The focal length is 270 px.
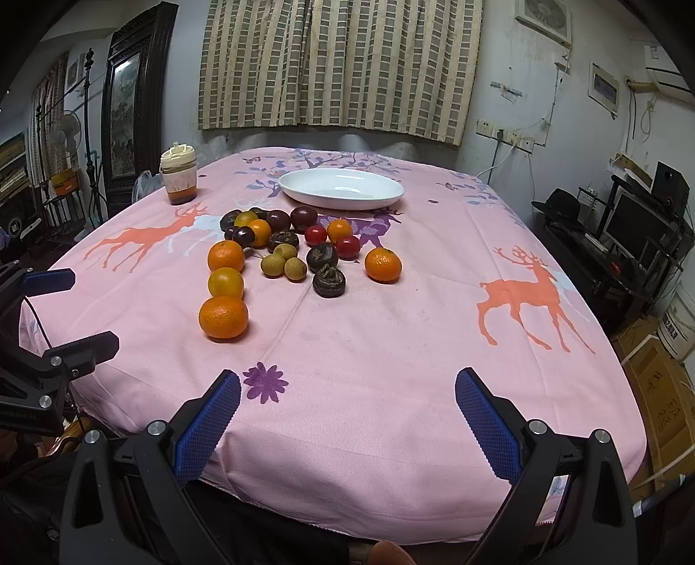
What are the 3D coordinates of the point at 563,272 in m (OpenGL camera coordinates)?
(0.385, 0.043, -0.367)

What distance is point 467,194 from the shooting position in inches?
25.04

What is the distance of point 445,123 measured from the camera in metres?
0.979

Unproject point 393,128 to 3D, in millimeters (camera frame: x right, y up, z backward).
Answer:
(215, 806, -1094)

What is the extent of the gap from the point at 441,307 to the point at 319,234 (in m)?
0.183

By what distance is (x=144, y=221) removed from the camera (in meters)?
0.398

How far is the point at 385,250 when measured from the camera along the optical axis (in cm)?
30.3

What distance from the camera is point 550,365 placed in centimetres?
21.1

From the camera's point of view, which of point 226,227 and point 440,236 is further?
point 440,236

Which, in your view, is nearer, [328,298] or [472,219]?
[328,298]

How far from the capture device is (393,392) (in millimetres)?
182

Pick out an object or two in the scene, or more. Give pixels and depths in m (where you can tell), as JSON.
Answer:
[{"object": "lone mandarin", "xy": [382, 265], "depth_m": 0.293}, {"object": "monitor stand", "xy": [614, 254]}, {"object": "empty white oval dish", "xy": [341, 188], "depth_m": 0.562}, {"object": "lidded jar", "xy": [179, 178], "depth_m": 0.432}]

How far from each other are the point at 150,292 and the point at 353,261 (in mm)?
254

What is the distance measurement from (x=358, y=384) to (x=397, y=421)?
4.0cm

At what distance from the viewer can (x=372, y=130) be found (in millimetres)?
1147

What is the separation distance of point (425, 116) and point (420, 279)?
3.361 feet

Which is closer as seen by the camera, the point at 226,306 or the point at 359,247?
the point at 226,306

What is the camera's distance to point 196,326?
0.710 ft
